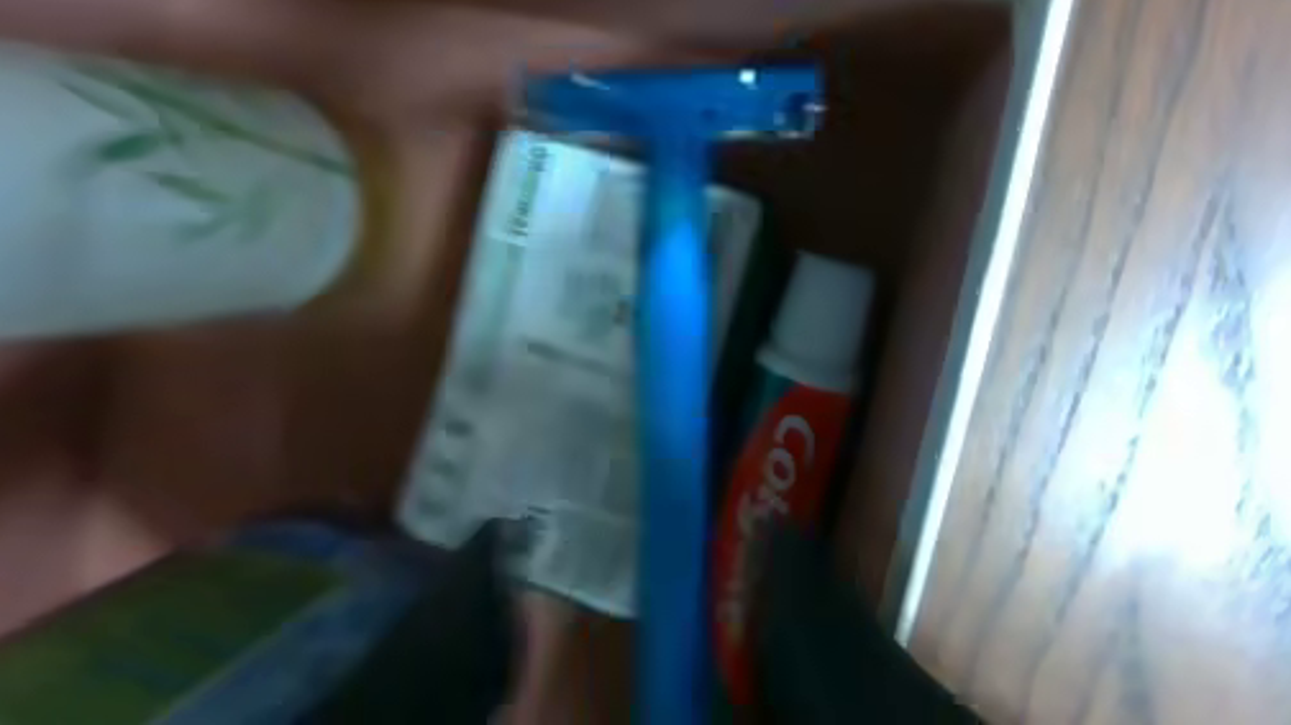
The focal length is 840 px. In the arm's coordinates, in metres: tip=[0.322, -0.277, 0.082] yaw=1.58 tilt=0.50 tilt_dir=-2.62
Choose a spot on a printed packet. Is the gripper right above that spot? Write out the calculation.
Printed packet: pixel (546, 380)
Where the gripper would land: (719, 413)
Gap right in the image ≈ -0.028 m
Gap up in the image ≈ 0.011 m
Image right, in the arm's axes = (cos(yaw), sin(yaw)) = (cos(1.58), sin(1.58)) = (-0.009, 1.000)
Image up, in the arm's axes = (-sin(yaw), cos(yaw)) = (-1.000, -0.009)
Move = gap right · image right + gap up · image up = -0.028 · (-0.009, 1.000) + 0.011 · (-1.000, -0.009) = (-0.011, -0.028) m
Goal = tip + move = (0.322, -0.277) + (-0.011, -0.028) = (0.311, -0.305) m
Length of the move = √((-0.011)² + (-0.028)²) = 0.030 m
Lined up (within 0.02 m)? 0.030 ≥ 0.02, so no
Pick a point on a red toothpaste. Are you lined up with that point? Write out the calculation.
Red toothpaste: pixel (790, 480)
Where the gripper would land: (719, 413)
Gap right in the image ≈ 0.018 m
Gap up in the image ≈ -0.003 m
Image right, in the arm's axes = (cos(yaw), sin(yaw)) = (cos(1.58), sin(1.58)) = (-0.009, 1.000)
Image up, in the arm's axes = (-sin(yaw), cos(yaw)) = (-1.000, -0.009)
Move = gap right · image right + gap up · image up = 0.018 · (-0.009, 1.000) + (-0.003) · (-1.000, -0.009) = (0.003, 0.018) m
Goal = tip + move = (0.322, -0.277) + (0.003, 0.018) = (0.325, -0.259) m
Length of the move = √(0.003² + 0.018²) = 0.018 m
Lined up (within 0.02 m)? 0.018 < 0.02, so yes
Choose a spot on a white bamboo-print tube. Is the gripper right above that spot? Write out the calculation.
White bamboo-print tube: pixel (49, 188)
Where the gripper would land: (719, 413)
Gap right in the image ≈ -0.082 m
Gap up in the image ≈ 0.044 m
Image right, in the arm's axes = (cos(yaw), sin(yaw)) = (cos(1.58), sin(1.58)) = (-0.009, 1.000)
Image up, in the arm's axes = (-sin(yaw), cos(yaw)) = (-1.000, -0.009)
Move = gap right · image right + gap up · image up = -0.082 · (-0.009, 1.000) + 0.044 · (-1.000, -0.009) = (-0.043, -0.082) m
Goal = tip + move = (0.322, -0.277) + (-0.043, -0.082) = (0.279, -0.359) m
Length of the move = √((-0.043)² + (-0.082)²) = 0.093 m
Lined up (within 0.02 m)? 0.093 ≥ 0.02, so no
